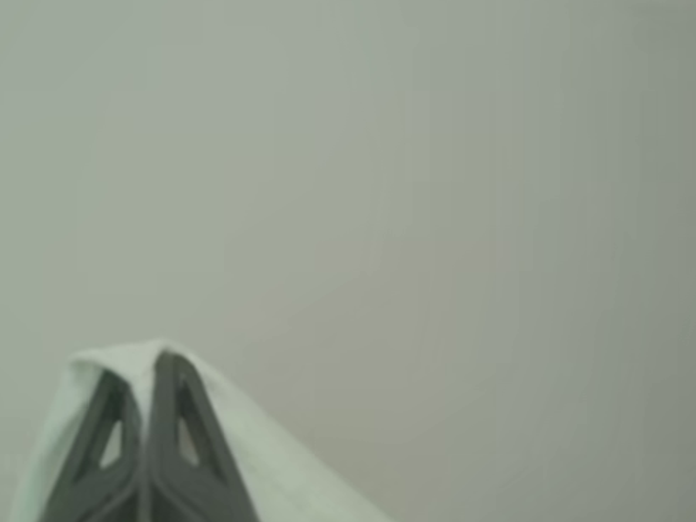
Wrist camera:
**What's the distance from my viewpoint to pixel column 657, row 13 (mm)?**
Around 568 millimetres

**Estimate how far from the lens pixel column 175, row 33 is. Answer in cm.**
Around 39.8 centimetres

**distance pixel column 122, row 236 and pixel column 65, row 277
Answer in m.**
Around 0.042 metres

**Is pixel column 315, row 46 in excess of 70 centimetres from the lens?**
No

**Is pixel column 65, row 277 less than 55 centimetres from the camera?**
Yes

